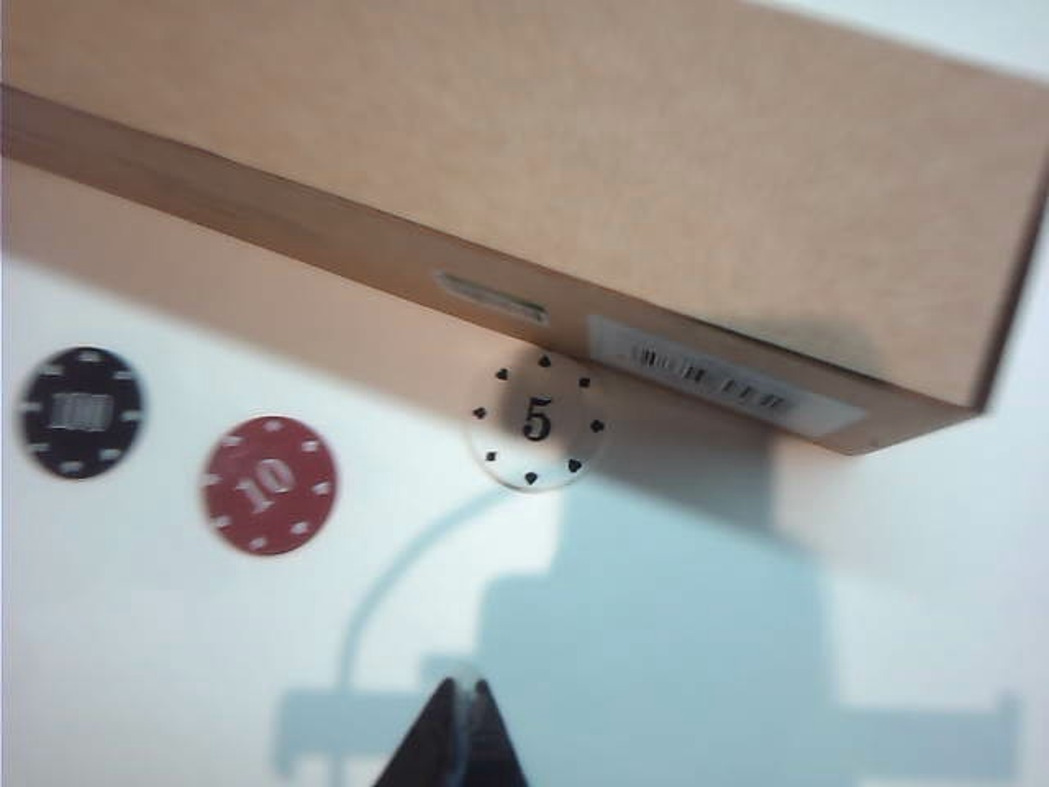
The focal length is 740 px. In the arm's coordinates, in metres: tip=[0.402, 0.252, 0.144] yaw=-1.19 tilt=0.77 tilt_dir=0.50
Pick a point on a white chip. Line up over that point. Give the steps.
White chip: pixel (536, 423)
Going straight down, the gripper lands at: (546, 615)
Error right in the picture: about -0.003 m
Error up in the picture: about 0.050 m
Picture right, in the arm's axes = (cos(yaw), sin(yaw)) = (cos(-1.19), sin(-1.19)) = (0.372, -0.928)
Picture up, in the arm's axes = (-sin(yaw), cos(yaw)) = (0.928, 0.372)
Move = error right * picture right + error up * picture up = -0.003 * (0.372, -0.928) + 0.050 * (0.928, 0.372) = (0.045, 0.021) m
Target = tip + move = (0.402, 0.252) + (0.045, 0.021) = (0.447, 0.273) m
Length of the move = sqrt(0.045^2 + 0.021^2) = 0.050 m
Lined up to begin with (within 0.02 m)? 0.050 >= 0.02, so no
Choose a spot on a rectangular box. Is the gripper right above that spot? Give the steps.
Rectangular box: pixel (540, 163)
Going straight down, the gripper lands at: (546, 615)
Error right in the picture: about 0.005 m
Error up in the picture: about 0.088 m
Picture right, in the arm's axes = (cos(yaw), sin(yaw)) = (cos(-1.19), sin(-1.19)) = (0.372, -0.928)
Picture up, in the arm's axes = (-sin(yaw), cos(yaw)) = (0.928, 0.372)
Move = error right * picture right + error up * picture up = 0.005 * (0.372, -0.928) + 0.088 * (0.928, 0.372) = (0.084, 0.028) m
Target = tip + move = (0.402, 0.252) + (0.084, 0.028) = (0.486, 0.280) m
Length of the move = sqrt(0.084^2 + 0.028^2) = 0.089 m
Lined up (within 0.02 m)? 0.089 >= 0.02, so no
